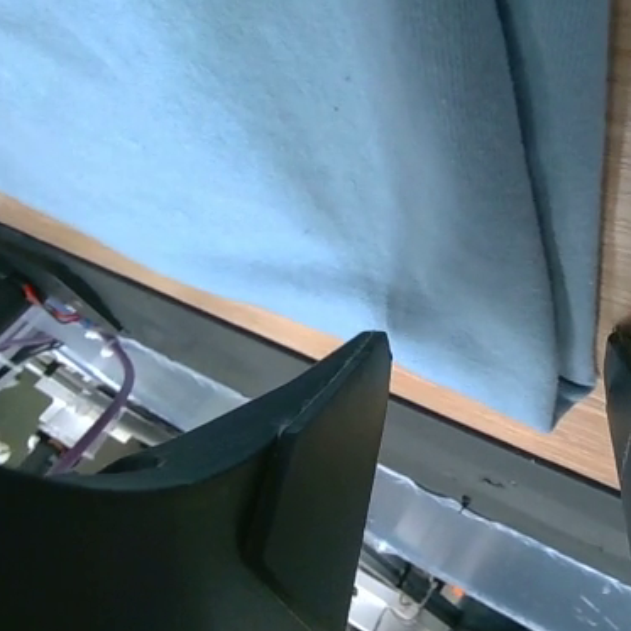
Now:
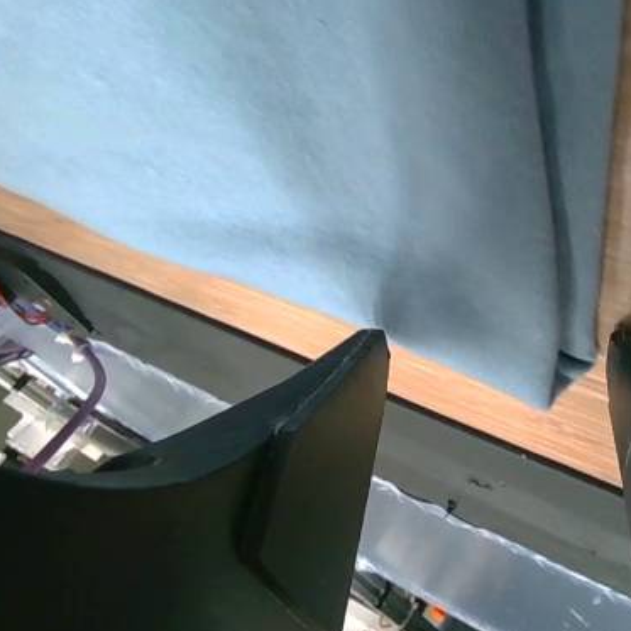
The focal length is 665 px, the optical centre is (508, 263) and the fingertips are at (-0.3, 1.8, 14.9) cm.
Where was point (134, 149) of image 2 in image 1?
[165, 197]
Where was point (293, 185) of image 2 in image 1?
[311, 233]
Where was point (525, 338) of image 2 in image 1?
[527, 374]
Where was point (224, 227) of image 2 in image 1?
[247, 262]
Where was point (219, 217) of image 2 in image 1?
[242, 254]
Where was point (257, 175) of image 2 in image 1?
[279, 223]
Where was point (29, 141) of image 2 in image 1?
[66, 180]
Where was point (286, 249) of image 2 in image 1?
[306, 284]
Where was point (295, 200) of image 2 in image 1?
[313, 245]
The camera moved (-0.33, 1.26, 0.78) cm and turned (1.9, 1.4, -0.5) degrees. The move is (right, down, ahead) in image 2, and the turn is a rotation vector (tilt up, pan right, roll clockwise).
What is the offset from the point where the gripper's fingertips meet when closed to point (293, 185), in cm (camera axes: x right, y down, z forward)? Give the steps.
Same point in image 1: (311, 233)
Lens distortion: small
With the camera's turn undone = (311, 233) rotated by (-1.9, -1.4, 0.5) degrees = (294, 253)
Shift in y = 253 − 185 = 68 px
Pixels from centre = 253 − 263 = -10 px
Depth = (focal length × move down − pixels from centre × move ahead) ÷ shift = (665 × 1.26 − (-10) × 0.78) ÷ 68 = (837.9 − (-7.8)) ÷ 68 = 845.7 ÷ 68 = 12.4 cm
Right of the camera = (x − centre x) × depth ÷ focal length = (293 − 508) × 12.4 ÷ 665 = -4.0 cm
Down from the camera = (y − centre y) × depth ÷ focal length = (185 − 263) × 12.4 ÷ 665 = -1.5 cm
From the fingertips = (right, down, depth) − fingertips = (-4.0, -1.5, 12.4) − (-0.3, 1.8, 14.9) = (-3.7, -3.3, -2.5) cm
Is that point where the fingertips would close? no
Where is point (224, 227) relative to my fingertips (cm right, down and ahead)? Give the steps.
Same point in image 1: (247, 262)
Lens distortion: small
With the camera's turn undone = (247, 262) rotated by (-1.9, -1.4, 0.5) degrees = (228, 282)
Shift in y = 282 − 227 = 55 px
Pixels from centre = 282 − 263 = 19 px
Depth = (focal length × move down − pixels from centre × move ahead) ÷ shift = (665 × 1.26 − 19 × 0.78) ÷ 55 = (837.9 − 14.82) ÷ 55 = 823.08 ÷ 55 = 15.0 cm
Right of the camera = (x − centre x) × depth ÷ focal length = (224 − 508) × 15.0 ÷ 665 = -6.4 cm
Down from the camera = (y − centre y) × depth ÷ focal length = (227 − 263) × 15.0 ÷ 665 = -0.8 cm
From the fingertips = (right, down, depth) − fingertips = (-6.4, -0.8, 15.0) − (-0.3, 1.8, 14.9) = (-6.1, -2.6, 0.1) cm
Is that point where the fingertips would close? no
